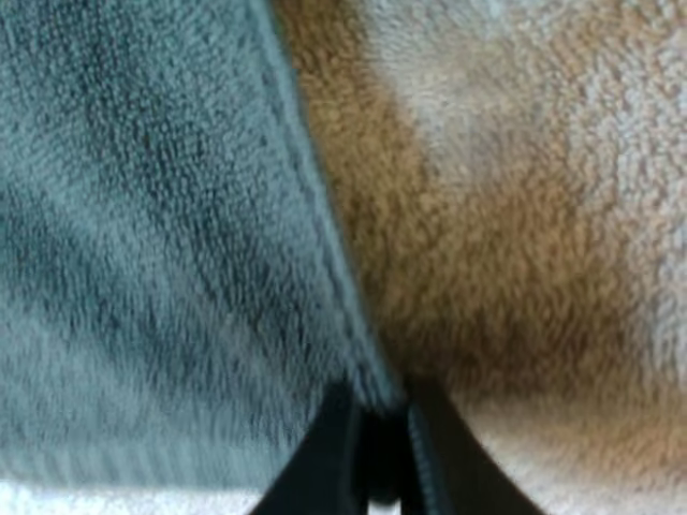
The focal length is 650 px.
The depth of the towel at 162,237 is 14.1 cm.
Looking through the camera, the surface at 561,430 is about 13.5 cm away.
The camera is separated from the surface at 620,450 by 13.2 cm.
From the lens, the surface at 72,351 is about 15.6 cm away.
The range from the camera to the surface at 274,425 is 14.4 cm.
